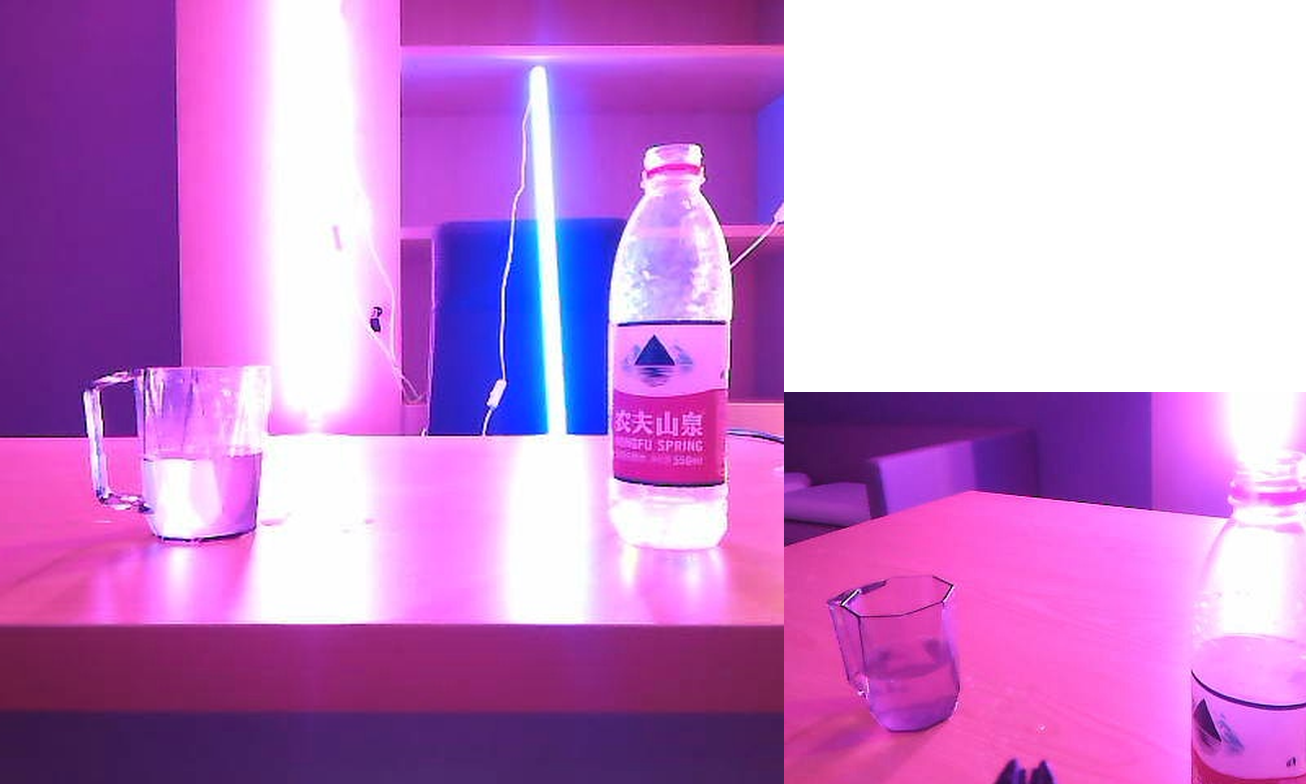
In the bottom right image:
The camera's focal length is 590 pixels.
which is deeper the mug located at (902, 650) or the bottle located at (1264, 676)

The mug, it's more distant.

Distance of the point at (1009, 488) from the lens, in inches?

95.8 in.

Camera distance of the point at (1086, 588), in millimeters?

About 714 mm from the camera.

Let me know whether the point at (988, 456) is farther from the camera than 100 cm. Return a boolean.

True

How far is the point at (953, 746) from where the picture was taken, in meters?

0.448 m.

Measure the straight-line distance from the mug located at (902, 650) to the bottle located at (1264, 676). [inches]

About 10.6 in, straight-line.

